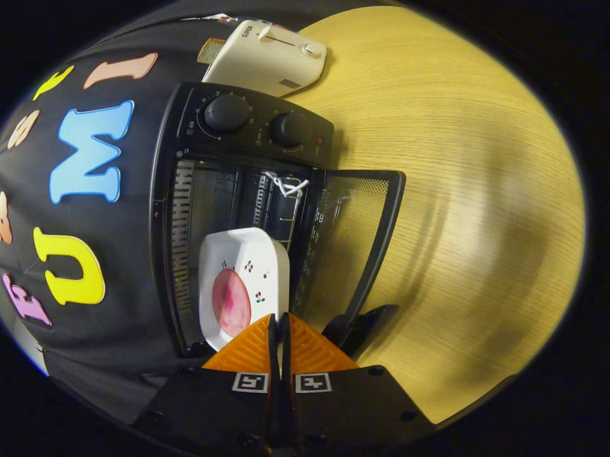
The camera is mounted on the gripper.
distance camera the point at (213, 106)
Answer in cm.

11.5cm.

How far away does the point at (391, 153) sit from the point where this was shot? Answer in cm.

17.7cm.

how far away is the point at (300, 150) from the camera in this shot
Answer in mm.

186mm.

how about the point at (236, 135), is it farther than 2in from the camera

Yes.

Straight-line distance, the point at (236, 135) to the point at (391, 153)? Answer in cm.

14.4cm.

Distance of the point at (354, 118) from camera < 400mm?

Yes.

